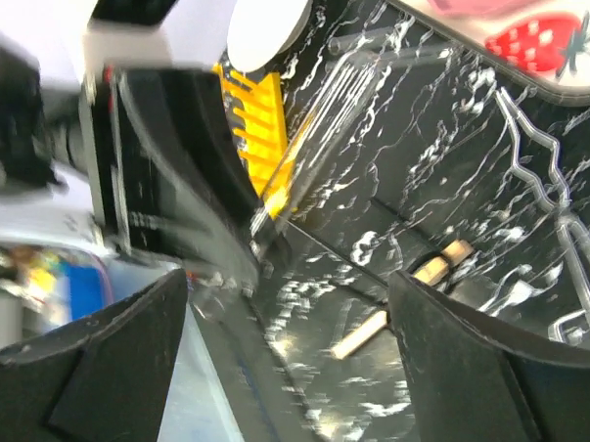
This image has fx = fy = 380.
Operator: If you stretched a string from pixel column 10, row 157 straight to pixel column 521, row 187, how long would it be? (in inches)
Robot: 14.7 inches
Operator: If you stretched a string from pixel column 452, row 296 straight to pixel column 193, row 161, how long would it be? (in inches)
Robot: 10.1 inches
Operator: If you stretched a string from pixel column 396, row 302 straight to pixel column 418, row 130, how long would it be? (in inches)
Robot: 12.0 inches
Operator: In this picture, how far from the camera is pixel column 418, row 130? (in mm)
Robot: 400 millimetres
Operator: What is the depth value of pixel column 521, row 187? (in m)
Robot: 0.318 metres
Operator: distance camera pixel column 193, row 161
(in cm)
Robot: 21.2 centimetres
